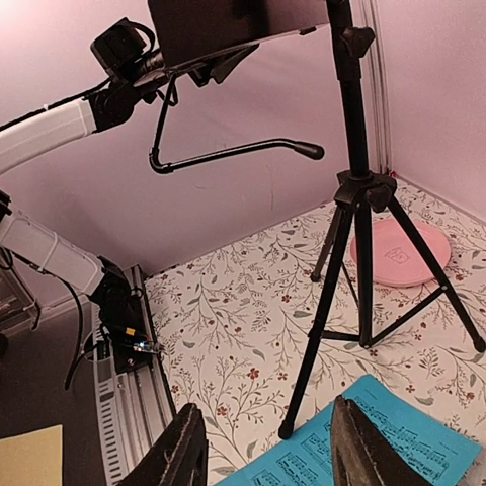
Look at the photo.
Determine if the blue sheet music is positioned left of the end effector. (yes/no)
No
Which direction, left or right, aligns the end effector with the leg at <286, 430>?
right
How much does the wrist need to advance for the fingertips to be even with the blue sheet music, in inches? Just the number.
4.5
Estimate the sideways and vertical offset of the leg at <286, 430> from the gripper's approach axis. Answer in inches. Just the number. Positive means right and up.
1.1, -11.8
